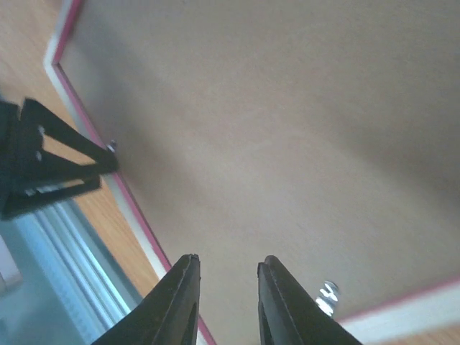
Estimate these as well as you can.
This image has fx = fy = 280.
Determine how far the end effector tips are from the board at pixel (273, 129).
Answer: approx 99 millimetres
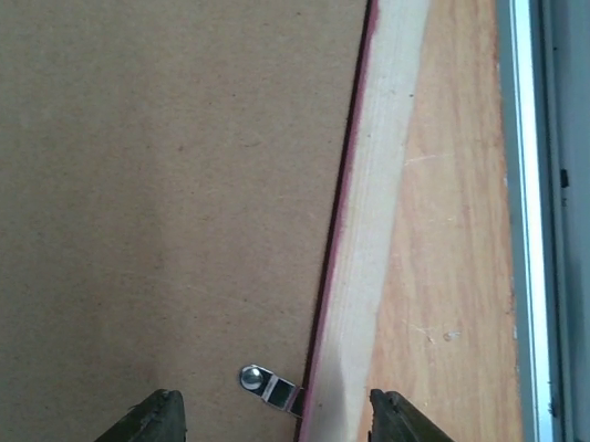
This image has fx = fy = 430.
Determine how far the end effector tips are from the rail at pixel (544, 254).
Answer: approx 118 millimetres
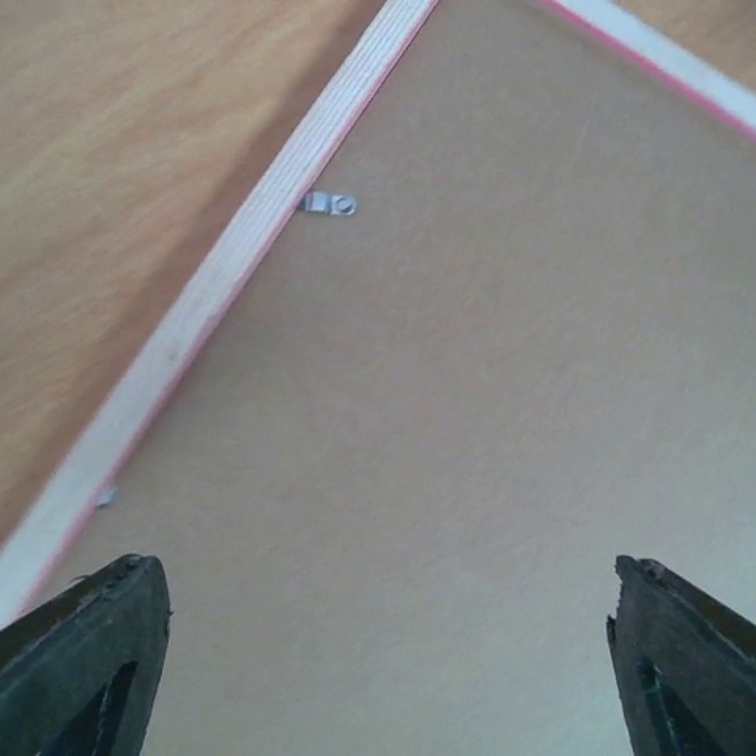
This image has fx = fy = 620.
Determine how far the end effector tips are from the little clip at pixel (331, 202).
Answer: approx 171 millimetres
